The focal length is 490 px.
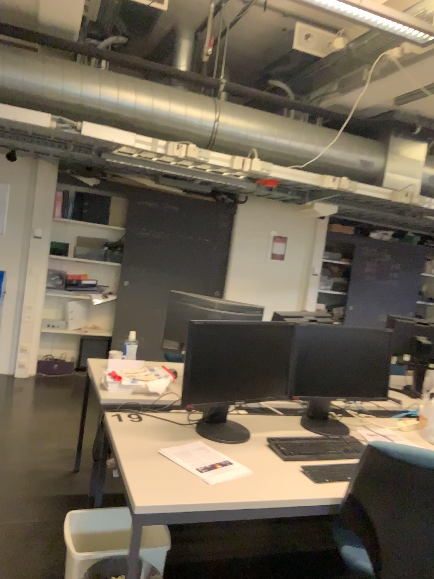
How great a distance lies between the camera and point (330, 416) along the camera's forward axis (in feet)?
8.37

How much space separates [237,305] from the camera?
104 inches

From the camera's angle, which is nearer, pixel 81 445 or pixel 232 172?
pixel 81 445

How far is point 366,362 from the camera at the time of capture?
7.86ft

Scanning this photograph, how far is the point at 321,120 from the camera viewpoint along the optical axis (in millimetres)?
4164

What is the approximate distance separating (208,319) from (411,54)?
2218 mm

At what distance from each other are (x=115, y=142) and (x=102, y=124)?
0.16m

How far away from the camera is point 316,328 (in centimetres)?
229

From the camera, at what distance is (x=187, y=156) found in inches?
133

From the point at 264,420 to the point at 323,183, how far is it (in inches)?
83.5

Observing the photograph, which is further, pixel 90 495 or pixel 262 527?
pixel 262 527

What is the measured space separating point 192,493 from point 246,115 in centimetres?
292

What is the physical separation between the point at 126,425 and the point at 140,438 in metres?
0.16

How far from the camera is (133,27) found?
418 centimetres

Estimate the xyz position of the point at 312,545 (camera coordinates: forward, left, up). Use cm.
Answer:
(266, -51, -141)

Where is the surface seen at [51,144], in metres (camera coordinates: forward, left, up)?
(3.48, 1.19, 1.02)

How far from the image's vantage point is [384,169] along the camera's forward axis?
13.4 ft

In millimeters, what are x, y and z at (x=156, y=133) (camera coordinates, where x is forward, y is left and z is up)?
(3361, 428, 1066)

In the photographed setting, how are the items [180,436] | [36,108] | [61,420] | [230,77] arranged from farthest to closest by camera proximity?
1. [230,77]
2. [61,420]
3. [36,108]
4. [180,436]

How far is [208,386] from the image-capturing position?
6.59 ft

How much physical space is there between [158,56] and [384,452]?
153 inches

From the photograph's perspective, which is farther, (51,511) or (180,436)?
(51,511)

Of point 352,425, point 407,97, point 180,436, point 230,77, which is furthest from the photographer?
point 230,77
